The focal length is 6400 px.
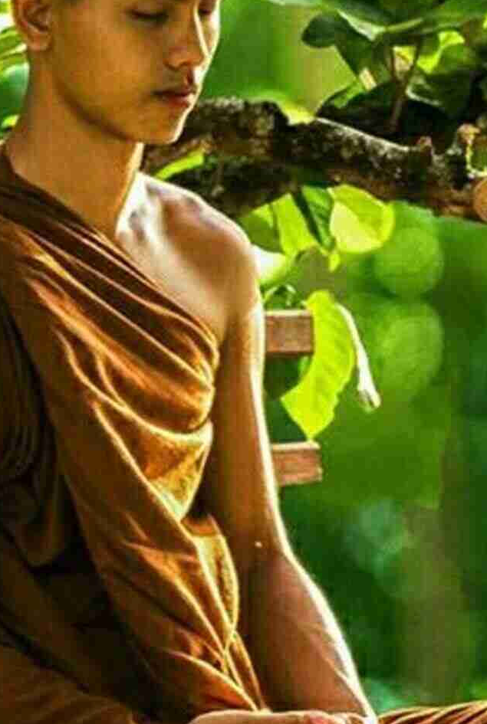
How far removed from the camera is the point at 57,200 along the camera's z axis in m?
5.43

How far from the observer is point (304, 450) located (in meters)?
6.42

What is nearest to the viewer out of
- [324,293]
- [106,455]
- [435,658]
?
[106,455]

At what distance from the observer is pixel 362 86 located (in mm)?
6787

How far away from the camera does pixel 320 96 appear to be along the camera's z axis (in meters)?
13.7

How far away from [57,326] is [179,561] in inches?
9.4

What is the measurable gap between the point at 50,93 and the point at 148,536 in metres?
0.42

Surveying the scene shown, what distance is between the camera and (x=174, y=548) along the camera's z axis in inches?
209

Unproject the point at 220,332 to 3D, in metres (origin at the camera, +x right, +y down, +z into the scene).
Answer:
(-0.02, -0.03, 5.63)

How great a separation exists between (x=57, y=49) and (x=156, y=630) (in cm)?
52

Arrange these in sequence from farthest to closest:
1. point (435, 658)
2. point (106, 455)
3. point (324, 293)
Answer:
point (435, 658) > point (324, 293) > point (106, 455)

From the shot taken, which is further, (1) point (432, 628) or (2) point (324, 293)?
(1) point (432, 628)

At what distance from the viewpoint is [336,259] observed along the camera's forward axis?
23.1 feet

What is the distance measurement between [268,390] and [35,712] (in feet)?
6.56

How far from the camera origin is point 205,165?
673 centimetres

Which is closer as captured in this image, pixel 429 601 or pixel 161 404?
pixel 161 404

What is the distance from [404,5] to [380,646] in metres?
7.08

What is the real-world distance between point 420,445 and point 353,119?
713cm

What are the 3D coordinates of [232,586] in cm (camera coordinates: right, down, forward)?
(-1, 20, 557)

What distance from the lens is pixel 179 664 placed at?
5.28m

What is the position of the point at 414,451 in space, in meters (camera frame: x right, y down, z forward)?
(0.37, 0.19, 13.74)

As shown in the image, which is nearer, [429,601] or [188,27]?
[188,27]

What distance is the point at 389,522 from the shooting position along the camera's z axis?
13.8 m
